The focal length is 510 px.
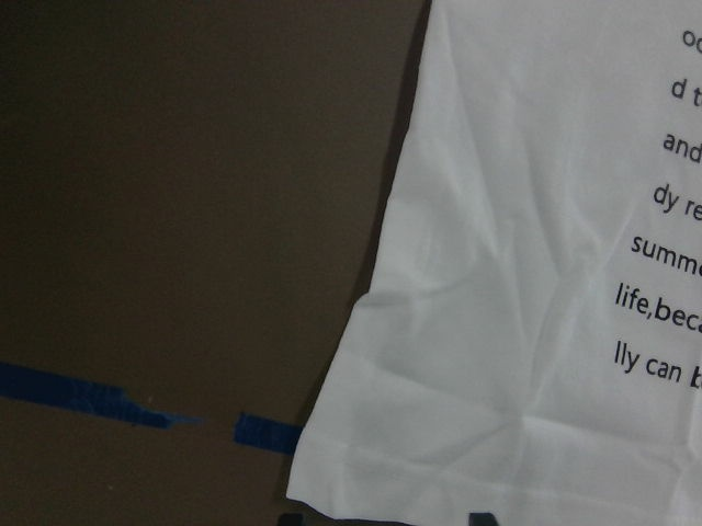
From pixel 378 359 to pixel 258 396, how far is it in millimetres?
43

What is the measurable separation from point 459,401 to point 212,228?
4.25 inches

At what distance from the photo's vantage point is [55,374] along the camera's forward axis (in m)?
0.16

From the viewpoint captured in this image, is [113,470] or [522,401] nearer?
[113,470]

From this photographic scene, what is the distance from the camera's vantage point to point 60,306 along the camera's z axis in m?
0.16

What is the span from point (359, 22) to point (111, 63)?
8.3 cm

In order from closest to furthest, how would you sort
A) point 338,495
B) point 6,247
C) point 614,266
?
point 6,247, point 338,495, point 614,266

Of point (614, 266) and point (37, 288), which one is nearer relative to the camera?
point (37, 288)

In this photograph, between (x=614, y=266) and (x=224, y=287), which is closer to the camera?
(x=224, y=287)

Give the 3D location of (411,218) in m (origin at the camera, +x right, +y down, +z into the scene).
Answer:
(0.022, -0.017, 0.183)

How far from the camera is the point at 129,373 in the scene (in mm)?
163

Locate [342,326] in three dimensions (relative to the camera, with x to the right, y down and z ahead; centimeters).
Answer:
(-0.3, 2.1, 17.9)

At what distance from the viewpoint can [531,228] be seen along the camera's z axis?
0.638 ft

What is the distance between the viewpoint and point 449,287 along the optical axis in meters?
0.19

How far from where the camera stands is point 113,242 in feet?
0.53

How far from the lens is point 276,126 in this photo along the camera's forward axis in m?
0.17

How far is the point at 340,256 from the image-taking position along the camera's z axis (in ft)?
0.58

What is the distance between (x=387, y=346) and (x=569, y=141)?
0.11 m

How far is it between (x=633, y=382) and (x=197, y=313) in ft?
0.56

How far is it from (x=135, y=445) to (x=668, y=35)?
255mm

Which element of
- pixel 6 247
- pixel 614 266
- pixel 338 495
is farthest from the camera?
pixel 614 266

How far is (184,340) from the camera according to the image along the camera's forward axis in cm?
16.7

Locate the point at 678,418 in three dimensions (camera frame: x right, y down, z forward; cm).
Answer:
(13.4, 6.2, 20.8)
